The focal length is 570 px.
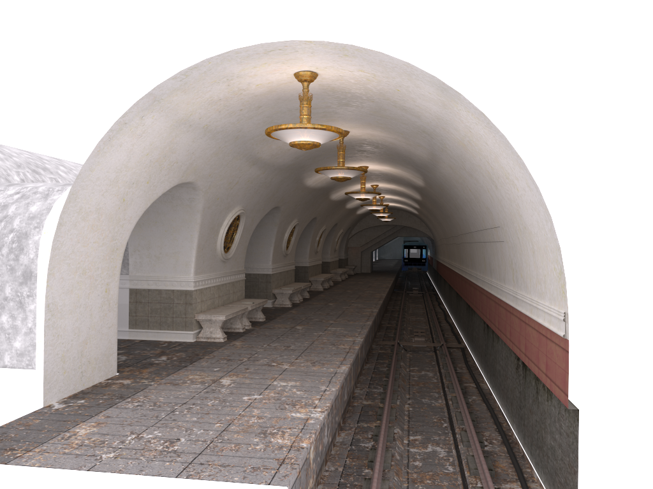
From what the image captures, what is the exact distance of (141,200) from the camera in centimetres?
796

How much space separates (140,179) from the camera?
762 cm

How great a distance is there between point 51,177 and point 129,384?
20.7 feet

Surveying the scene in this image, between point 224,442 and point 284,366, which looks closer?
point 224,442

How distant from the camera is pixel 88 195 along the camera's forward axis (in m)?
6.69

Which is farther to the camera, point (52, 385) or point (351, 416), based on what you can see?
point (351, 416)

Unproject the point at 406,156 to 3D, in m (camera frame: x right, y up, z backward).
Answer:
(1.72, 1.88, -12.16)

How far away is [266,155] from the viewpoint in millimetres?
10900

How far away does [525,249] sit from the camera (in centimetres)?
729

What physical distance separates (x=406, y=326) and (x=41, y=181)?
43.3ft

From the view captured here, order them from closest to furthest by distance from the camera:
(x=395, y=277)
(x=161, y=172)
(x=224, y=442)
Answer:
(x=224, y=442), (x=161, y=172), (x=395, y=277)

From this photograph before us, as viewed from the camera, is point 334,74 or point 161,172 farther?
point 161,172

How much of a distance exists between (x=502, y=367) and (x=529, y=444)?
2.47m

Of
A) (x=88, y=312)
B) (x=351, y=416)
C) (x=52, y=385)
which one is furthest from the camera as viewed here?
(x=351, y=416)

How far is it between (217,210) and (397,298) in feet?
66.7

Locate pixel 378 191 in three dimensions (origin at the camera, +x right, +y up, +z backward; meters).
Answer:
(2.09, 2.14, -22.70)

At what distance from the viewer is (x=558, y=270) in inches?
227

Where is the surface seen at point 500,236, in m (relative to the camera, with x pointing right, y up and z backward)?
(2.76, 0.13, -8.94)

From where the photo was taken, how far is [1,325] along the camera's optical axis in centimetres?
825

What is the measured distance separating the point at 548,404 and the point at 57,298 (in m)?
5.91

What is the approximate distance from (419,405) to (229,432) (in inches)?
230

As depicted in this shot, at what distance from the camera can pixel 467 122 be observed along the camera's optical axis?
21.1 feet

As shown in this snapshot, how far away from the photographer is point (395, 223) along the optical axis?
34473mm
